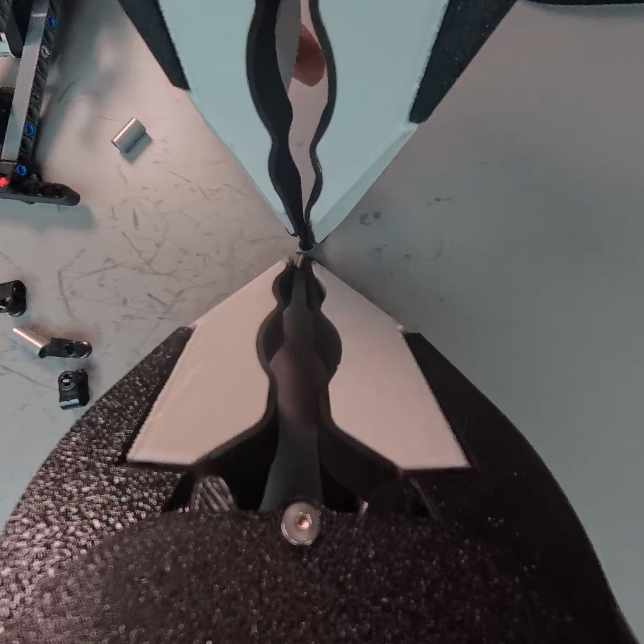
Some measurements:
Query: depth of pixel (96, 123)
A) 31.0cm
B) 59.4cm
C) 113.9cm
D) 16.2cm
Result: D) 16.2cm
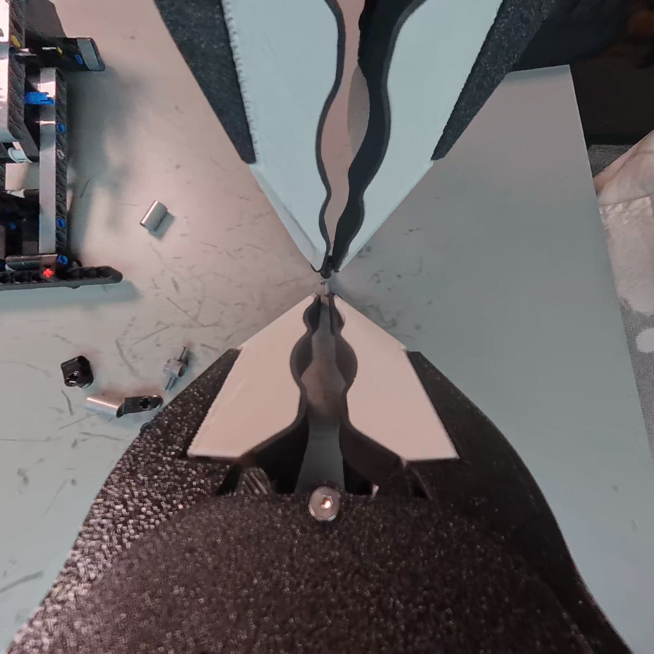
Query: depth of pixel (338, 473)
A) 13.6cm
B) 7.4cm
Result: A) 13.6cm
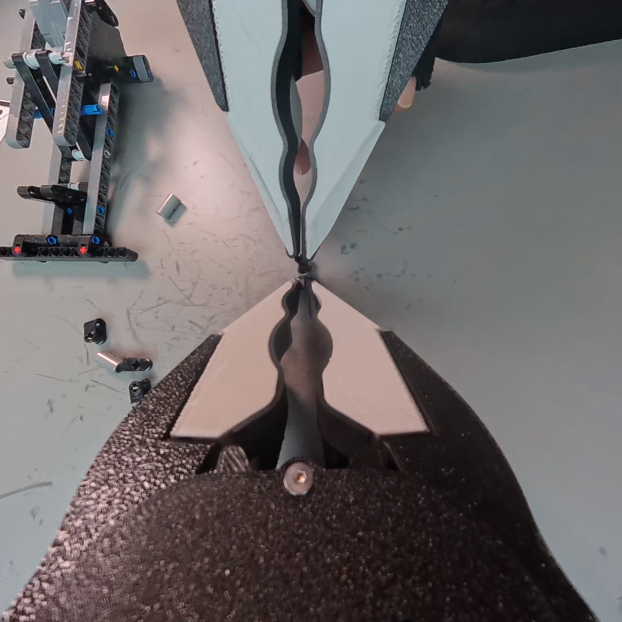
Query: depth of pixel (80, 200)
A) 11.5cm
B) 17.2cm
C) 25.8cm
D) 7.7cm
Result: B) 17.2cm
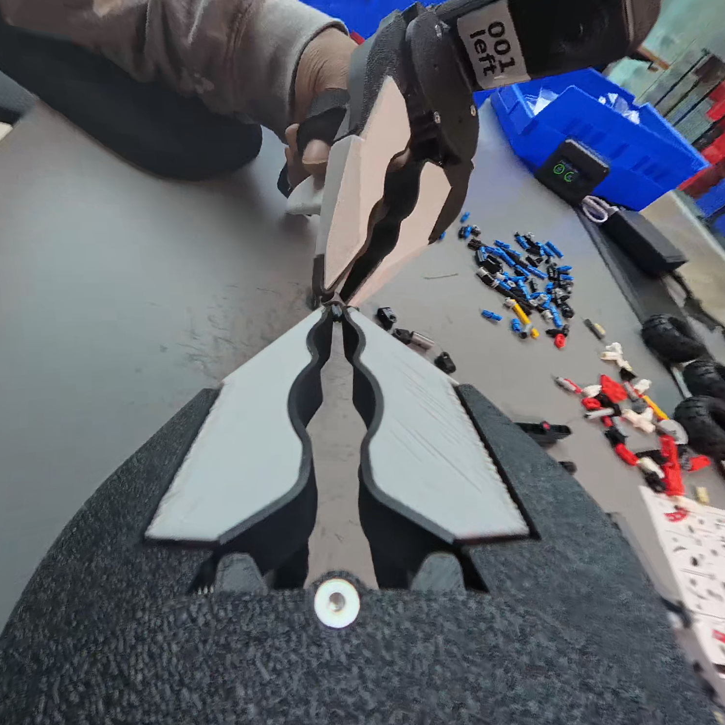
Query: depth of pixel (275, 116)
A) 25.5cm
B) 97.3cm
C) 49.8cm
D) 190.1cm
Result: A) 25.5cm
